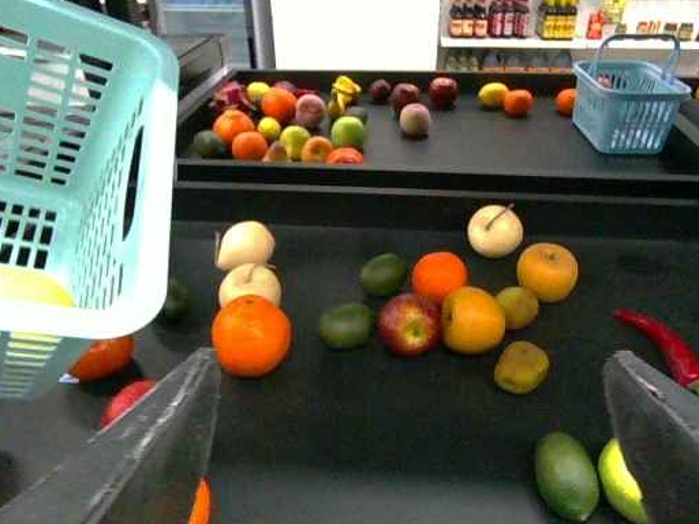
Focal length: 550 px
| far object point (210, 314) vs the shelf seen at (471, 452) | point (210, 314) |
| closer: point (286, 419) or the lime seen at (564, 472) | the lime seen at (564, 472) |
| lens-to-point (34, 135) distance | 19.4 inches |
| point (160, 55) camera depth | 16.1 inches |
